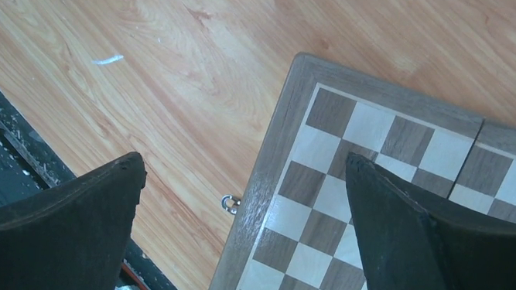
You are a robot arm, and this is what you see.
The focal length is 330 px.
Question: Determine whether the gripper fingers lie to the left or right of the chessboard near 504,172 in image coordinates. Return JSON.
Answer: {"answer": "left"}

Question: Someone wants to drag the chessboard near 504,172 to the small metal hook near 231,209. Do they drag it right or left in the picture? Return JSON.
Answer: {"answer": "left"}

